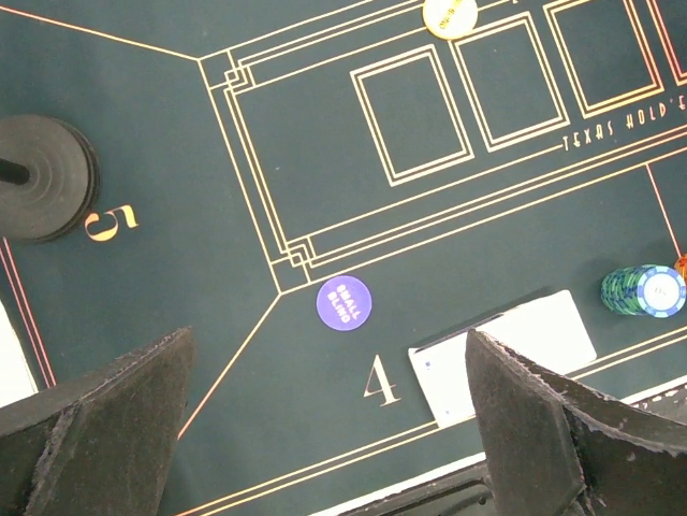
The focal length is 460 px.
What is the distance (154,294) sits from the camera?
15.90 inches

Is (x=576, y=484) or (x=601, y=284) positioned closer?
(x=576, y=484)

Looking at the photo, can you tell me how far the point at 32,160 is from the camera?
0.387 metres

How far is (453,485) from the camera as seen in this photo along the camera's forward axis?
1.301 ft

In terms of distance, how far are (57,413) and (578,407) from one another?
0.093 metres

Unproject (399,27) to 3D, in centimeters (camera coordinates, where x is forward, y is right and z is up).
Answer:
(40.7, 5.0, 20.4)

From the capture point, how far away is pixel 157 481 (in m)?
0.119

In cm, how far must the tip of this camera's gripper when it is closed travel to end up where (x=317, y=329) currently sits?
25.7

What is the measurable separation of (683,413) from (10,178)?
0.602 m

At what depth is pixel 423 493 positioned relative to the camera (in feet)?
1.303

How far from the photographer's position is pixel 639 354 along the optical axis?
399 millimetres

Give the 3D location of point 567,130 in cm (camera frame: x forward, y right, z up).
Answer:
(40.4, 19.9, 11.3)

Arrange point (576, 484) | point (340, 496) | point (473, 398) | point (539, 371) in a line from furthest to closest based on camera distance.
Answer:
1. point (340, 496)
2. point (473, 398)
3. point (539, 371)
4. point (576, 484)

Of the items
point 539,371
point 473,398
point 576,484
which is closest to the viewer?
point 576,484

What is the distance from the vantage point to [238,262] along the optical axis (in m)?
0.404

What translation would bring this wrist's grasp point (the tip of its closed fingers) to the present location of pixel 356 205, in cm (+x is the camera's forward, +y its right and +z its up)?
(25.6, 1.7, 7.1)

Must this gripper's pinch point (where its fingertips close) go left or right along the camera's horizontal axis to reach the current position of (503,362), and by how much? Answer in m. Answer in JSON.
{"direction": "right", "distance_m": 0.043}

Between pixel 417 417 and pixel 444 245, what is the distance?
0.498 feet

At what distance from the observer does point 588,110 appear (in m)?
0.404

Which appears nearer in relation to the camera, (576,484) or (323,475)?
(576,484)

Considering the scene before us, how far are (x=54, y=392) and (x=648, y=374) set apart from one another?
456 millimetres

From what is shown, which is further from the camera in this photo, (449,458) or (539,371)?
(449,458)

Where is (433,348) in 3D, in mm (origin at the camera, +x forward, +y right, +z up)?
(383, 75, -76)

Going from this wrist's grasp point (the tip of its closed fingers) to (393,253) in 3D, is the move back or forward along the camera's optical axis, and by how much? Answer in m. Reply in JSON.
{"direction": "forward", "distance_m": 0.255}

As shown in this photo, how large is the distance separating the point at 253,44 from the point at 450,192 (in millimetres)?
217

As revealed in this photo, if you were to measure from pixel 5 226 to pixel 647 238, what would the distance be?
553 mm

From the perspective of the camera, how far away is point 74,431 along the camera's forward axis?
8.3cm
